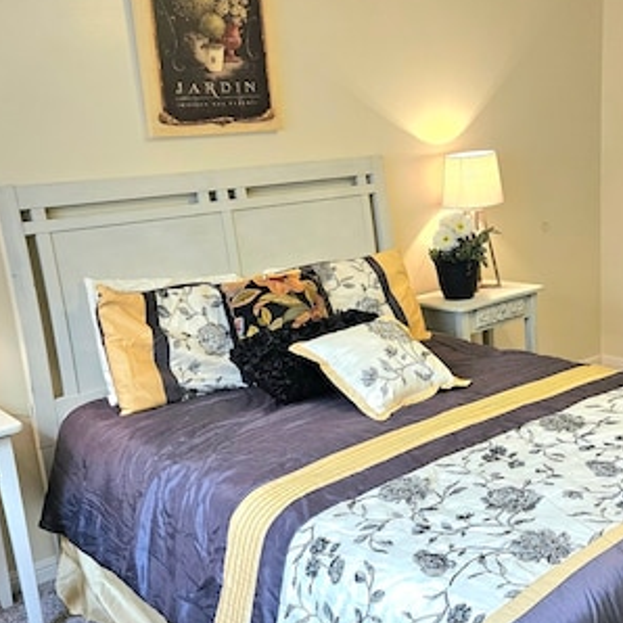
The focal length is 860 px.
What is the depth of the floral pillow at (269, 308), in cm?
287.3
